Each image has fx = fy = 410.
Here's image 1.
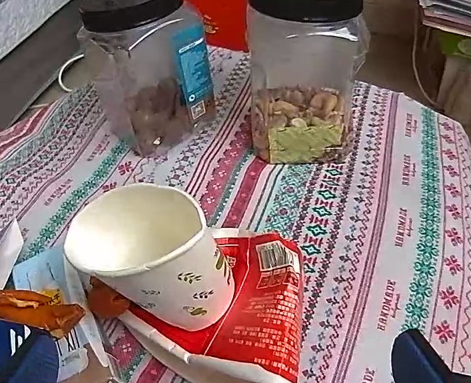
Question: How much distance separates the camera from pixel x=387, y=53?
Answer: 41.6 inches.

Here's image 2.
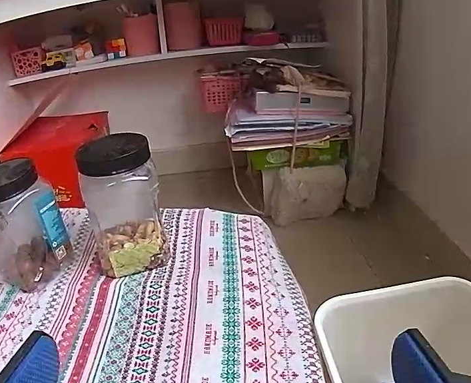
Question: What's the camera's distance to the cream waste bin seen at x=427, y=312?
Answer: 18.7 inches.

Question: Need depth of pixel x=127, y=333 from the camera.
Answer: 16.8 inches.

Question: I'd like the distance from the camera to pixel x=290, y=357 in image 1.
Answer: 7.6 inches.

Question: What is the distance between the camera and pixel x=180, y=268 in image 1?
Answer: 7.4 inches.

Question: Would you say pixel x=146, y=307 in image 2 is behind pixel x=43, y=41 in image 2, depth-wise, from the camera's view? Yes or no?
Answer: No.

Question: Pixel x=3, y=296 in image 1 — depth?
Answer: 9.2 inches.

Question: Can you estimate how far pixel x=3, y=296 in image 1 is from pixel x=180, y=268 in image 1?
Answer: 5.5 inches.

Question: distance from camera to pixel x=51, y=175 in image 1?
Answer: 15.8 inches.

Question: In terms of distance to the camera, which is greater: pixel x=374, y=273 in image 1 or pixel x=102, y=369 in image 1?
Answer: Pixel x=374, y=273 in image 1.

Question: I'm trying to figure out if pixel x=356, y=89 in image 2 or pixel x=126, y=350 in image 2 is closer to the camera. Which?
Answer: Pixel x=126, y=350 in image 2.

